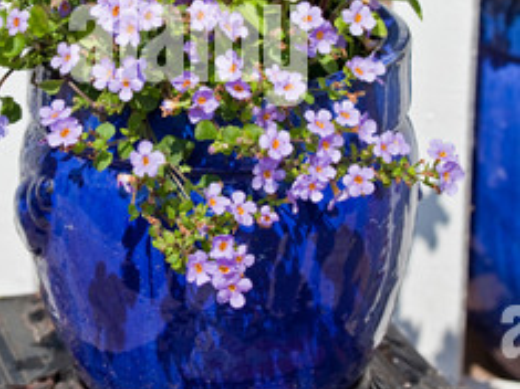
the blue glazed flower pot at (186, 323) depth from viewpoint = 1.4 meters
